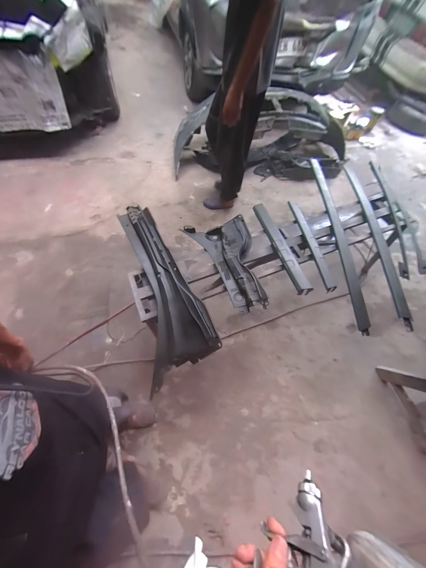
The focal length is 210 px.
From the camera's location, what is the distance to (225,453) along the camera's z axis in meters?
1.111

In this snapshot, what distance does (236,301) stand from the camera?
0.958 metres

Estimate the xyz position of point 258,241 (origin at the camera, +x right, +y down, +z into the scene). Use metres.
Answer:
(0.382, -0.360, 1.768)

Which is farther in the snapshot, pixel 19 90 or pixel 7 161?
pixel 7 161

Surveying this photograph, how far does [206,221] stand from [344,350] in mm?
1380

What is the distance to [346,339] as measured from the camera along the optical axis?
141.7 cm

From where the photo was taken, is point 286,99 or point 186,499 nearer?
point 186,499

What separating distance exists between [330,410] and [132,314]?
133.2 centimetres

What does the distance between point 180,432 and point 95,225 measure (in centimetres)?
155.9

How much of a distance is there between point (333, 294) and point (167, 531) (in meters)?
1.592

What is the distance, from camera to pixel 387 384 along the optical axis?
1248 mm

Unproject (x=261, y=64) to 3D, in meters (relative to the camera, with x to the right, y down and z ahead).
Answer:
(0.216, -0.979, 0.941)

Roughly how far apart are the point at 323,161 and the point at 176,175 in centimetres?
142.0

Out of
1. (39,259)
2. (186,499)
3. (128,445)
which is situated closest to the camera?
(186,499)

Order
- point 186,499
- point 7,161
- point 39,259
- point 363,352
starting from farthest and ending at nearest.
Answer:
point 7,161 > point 39,259 > point 363,352 > point 186,499

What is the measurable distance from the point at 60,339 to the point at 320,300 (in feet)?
5.496

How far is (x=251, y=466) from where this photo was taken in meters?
1.072

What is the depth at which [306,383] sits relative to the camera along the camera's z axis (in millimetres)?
1281

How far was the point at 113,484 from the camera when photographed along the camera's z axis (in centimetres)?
64.6

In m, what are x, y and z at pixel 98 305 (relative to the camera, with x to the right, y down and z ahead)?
(-0.762, 0.146, 1.408)

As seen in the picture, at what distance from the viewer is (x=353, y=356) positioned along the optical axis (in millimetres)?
1367

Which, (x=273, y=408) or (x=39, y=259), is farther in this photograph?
(x=39, y=259)

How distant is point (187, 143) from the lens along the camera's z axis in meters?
2.000
